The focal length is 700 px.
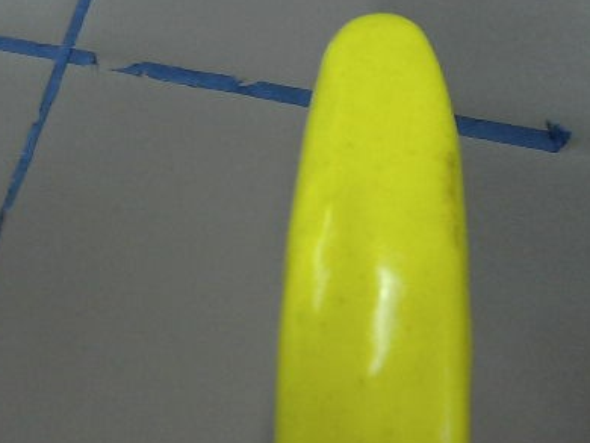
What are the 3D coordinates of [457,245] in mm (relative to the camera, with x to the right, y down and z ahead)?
(33, 5, 141)

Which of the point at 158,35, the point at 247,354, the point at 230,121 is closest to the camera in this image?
the point at 247,354

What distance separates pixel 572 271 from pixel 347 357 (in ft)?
0.760

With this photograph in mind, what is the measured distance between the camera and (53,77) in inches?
17.53

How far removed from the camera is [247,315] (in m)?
0.371

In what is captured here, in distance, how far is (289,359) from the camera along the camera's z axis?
13.6 centimetres

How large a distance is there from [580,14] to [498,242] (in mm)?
124

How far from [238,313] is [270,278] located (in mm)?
25

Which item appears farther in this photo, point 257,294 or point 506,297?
point 257,294

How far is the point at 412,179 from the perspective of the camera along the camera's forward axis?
0.144 meters

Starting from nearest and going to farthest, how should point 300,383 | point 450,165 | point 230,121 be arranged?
point 300,383
point 450,165
point 230,121

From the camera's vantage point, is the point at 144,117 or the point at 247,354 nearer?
the point at 247,354

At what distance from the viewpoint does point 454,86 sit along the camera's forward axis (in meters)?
0.361

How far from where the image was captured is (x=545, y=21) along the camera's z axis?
353mm

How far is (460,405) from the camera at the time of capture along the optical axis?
12.7 cm

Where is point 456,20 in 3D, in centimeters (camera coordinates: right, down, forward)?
(8.6, -10.8, 36.8)

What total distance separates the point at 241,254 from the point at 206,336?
0.153 feet

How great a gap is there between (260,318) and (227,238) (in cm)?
4.8

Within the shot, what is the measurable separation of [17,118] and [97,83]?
0.198ft

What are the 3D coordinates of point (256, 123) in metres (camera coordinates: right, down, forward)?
(-0.022, -0.056, 0.393)

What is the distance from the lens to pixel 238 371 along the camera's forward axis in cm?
36.7

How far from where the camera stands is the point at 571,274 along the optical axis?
325 mm

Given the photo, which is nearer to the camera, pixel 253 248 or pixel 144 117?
pixel 253 248
